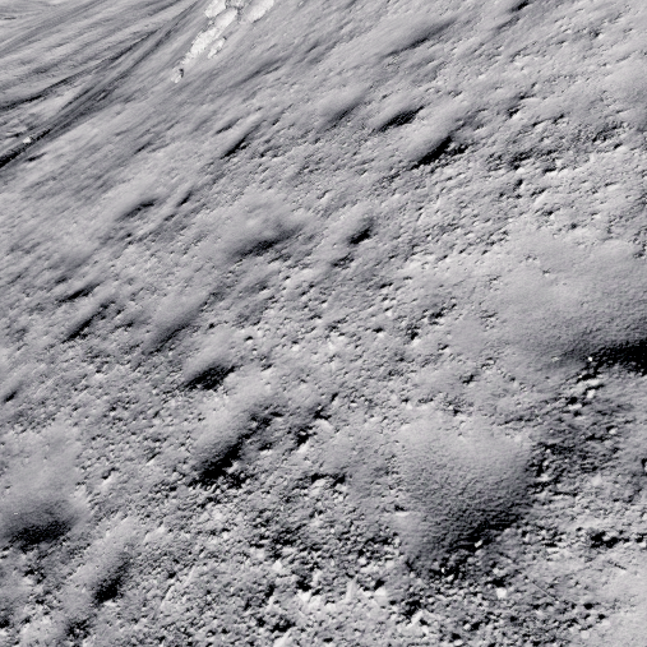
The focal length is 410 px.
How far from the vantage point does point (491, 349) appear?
129 inches

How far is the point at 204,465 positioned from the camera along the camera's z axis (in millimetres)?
3886

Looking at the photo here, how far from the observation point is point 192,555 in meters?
3.44

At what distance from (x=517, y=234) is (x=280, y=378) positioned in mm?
2597

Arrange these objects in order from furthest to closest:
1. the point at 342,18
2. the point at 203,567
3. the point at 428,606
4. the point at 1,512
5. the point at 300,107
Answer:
1. the point at 342,18
2. the point at 300,107
3. the point at 1,512
4. the point at 203,567
5. the point at 428,606

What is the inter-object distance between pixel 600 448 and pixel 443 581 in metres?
1.28

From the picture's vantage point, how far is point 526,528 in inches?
101

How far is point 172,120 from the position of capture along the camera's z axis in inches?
399

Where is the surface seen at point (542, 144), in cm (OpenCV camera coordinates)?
(221, -181, 413)

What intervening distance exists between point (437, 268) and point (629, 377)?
1.73 meters

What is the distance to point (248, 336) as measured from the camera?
4610 millimetres

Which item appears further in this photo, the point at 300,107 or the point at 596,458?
the point at 300,107

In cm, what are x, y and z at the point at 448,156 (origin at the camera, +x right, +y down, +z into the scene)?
(142, -191, 464)

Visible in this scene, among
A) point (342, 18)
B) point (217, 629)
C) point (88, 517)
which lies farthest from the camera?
point (342, 18)

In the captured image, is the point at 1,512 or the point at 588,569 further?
the point at 1,512

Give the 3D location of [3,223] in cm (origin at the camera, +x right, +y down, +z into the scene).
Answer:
(-990, -308, 1230)

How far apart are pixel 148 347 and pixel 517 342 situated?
438 centimetres

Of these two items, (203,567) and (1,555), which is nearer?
(203,567)

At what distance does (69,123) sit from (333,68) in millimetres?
15001

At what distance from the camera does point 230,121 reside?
8131mm

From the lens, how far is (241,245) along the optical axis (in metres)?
5.65

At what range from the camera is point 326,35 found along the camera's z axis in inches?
324

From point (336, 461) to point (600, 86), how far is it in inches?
180
